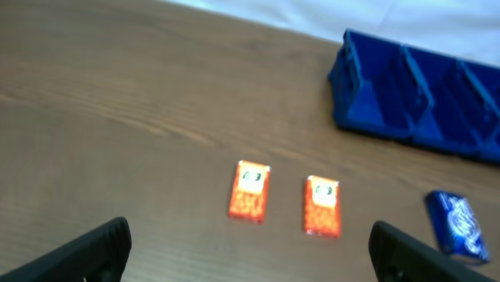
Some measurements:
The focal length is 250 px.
On the horizontal axis of the image, the gripper is positioned relative to the blue tray at 417,96 on the left.
Vertical direction in the photo, the blue tray at 417,96 to the blue packet: down.
For horizontal centring in the image, the blue packet has to move to the left.
